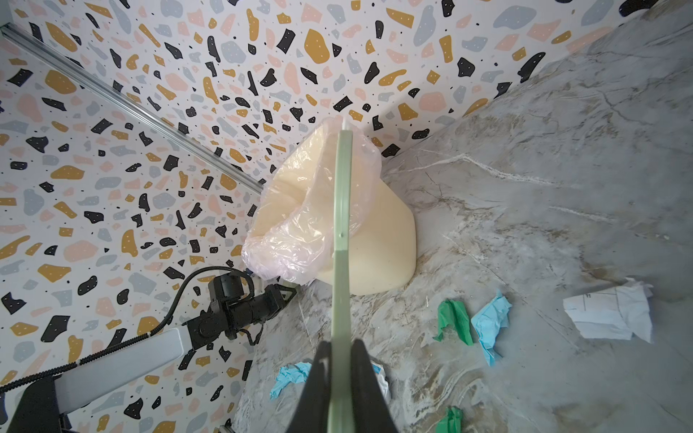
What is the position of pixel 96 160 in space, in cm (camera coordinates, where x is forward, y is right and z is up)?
(71.7, -72.0, 15.0)

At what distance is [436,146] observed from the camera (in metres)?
0.59

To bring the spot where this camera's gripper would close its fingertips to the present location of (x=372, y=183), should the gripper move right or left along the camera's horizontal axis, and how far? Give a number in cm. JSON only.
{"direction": "right", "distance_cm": 4.8}

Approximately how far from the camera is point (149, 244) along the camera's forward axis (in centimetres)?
74.8

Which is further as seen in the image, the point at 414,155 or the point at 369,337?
the point at 414,155

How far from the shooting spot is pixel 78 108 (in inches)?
28.10

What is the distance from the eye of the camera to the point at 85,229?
667 mm

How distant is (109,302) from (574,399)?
96.3 centimetres

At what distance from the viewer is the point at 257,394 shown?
670 mm

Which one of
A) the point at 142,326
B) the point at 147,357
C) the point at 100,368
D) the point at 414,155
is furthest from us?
the point at 142,326

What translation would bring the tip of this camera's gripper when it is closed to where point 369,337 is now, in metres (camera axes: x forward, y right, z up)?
(0.379, 0.056, -0.173)

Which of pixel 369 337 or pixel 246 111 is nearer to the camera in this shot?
pixel 369 337

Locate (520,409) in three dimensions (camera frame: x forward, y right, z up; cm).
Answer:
(27.1, 20.0, -20.3)

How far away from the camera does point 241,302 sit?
59.1 centimetres

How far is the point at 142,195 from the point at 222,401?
2.158ft

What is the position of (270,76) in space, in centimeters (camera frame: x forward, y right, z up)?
(62.4, -18.1, 33.3)

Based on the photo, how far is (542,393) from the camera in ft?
0.87

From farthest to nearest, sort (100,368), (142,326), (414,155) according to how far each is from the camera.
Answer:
(142,326) → (414,155) → (100,368)

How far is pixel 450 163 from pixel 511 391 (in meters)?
0.38

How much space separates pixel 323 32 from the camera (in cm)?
51.9

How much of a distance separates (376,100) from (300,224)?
44.0cm

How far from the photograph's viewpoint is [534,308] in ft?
0.99

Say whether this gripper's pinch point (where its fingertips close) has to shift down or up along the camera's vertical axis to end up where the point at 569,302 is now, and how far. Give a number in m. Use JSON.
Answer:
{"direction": "down", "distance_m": 0.039}

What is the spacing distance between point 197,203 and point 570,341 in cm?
97.6

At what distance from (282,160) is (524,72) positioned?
2.279ft

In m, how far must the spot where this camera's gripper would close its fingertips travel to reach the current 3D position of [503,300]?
0.31

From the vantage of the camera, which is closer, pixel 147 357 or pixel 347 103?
pixel 147 357
